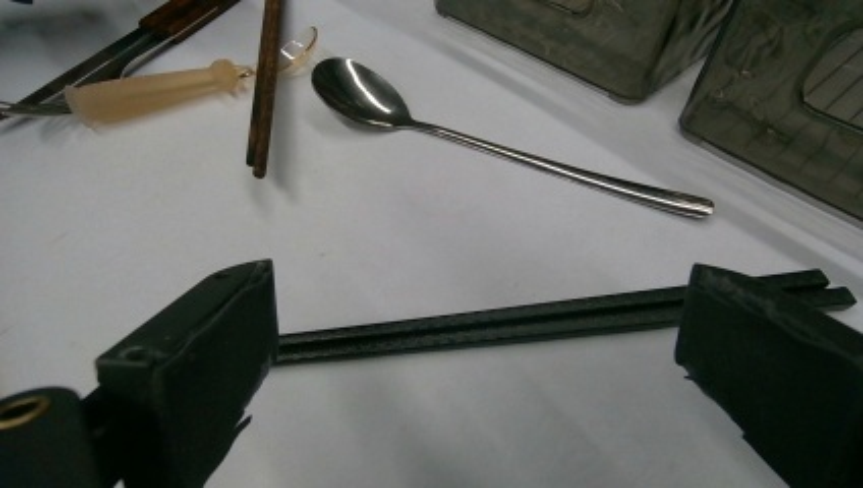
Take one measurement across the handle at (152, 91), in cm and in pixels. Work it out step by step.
Real size ≈ 1.8 cm
Opposite edges: (150, 76), (156, 110)
Size in the image = √((156 − 150)² + (110 − 76)²) = 35 px
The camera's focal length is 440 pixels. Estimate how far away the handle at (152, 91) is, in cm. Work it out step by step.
Distance = focal length × real size / size in the image = 440 × 1.8 / 35 = 22.6 cm
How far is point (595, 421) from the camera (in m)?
0.124
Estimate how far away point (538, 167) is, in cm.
18.6
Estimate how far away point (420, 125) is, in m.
0.207
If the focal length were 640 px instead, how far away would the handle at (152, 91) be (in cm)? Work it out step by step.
Distance = focal length × real size / size in the image = 640 × 1.8 / 35 = 32.9 cm
